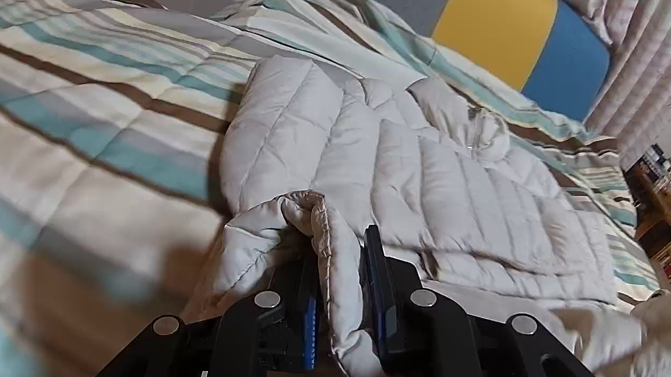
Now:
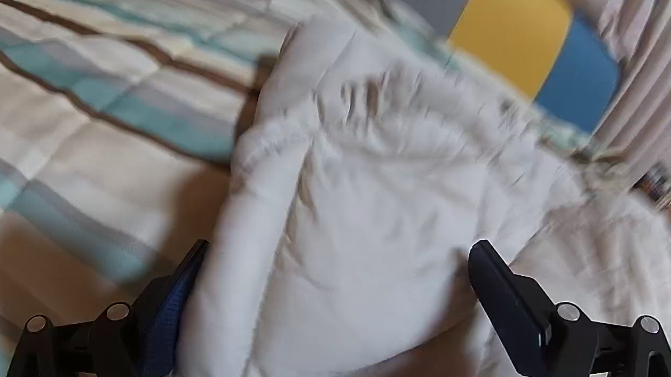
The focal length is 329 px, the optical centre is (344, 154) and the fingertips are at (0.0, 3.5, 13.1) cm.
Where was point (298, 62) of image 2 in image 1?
[256, 105]
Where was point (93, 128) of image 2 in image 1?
[91, 175]
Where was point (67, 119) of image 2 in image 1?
[68, 168]
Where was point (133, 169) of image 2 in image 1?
[127, 209]
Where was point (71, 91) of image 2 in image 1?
[68, 140]
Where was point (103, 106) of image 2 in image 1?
[97, 153]
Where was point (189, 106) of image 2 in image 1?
[169, 147]
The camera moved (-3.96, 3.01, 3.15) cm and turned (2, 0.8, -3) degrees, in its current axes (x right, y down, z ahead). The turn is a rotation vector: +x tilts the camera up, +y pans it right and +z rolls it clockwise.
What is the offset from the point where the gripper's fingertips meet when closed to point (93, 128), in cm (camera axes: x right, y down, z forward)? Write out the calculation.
In image 1: (91, 175)
Lens distortion: too large to triangulate
Depth by eye ~ 16.9 cm
Right of the camera ~ -16.4 cm
Down from the camera ~ -1.7 cm
From the fingertips = (right, down, depth) - fingertips = (-16.4, -1.7, 16.9) - (0.0, 3.5, 13.1) = (-16.4, -5.2, 3.8) cm
If I closed now, would that point be between the fingertips? no
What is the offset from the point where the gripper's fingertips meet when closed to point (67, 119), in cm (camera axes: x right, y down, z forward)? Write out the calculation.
In image 1: (68, 168)
Lens distortion: too large to triangulate
Depth by eye ~ 16.2 cm
Right of the camera ~ -18.7 cm
Down from the camera ~ -2.3 cm
From the fingertips = (right, down, depth) - fingertips = (-18.7, -2.3, 16.2) - (0.0, 3.5, 13.1) = (-18.7, -5.8, 3.1) cm
If I closed now, would that point be between the fingertips? no
